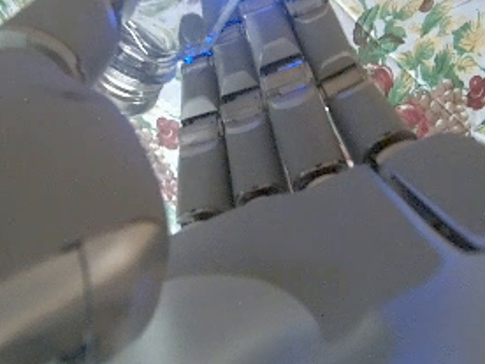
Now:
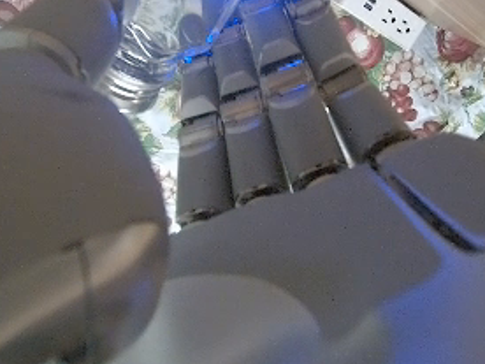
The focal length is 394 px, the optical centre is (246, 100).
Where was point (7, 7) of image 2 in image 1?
out of view
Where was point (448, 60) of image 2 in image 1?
out of view
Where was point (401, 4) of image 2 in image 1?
out of view
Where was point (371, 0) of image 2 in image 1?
out of view
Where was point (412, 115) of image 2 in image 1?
out of view
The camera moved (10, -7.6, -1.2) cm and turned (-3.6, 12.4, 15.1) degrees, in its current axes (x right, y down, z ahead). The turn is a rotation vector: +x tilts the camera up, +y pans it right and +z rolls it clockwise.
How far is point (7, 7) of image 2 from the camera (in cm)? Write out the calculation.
In image 1: out of view, so can't triangulate
Estimated depth ~ 44.0 cm
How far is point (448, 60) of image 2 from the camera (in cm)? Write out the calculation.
In image 1: out of view, so can't triangulate
Estimated depth ~ 59.7 cm
